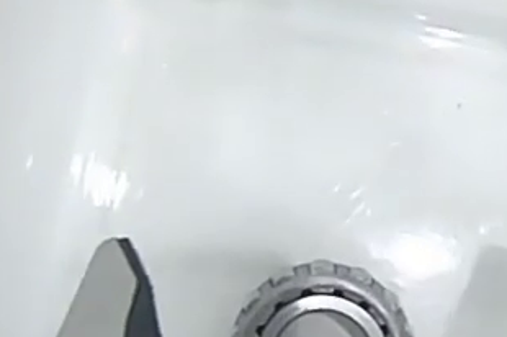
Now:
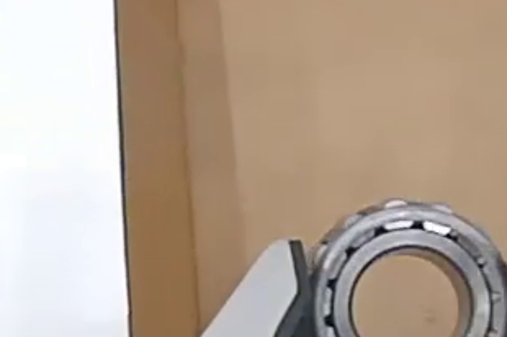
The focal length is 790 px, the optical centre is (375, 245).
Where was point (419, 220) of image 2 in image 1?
moved
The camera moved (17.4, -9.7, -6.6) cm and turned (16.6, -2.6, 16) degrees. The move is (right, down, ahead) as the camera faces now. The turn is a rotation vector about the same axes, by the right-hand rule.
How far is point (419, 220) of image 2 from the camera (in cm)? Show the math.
Match in image 1: it moved, so can't triangulate
Depth ~ 12.7 cm
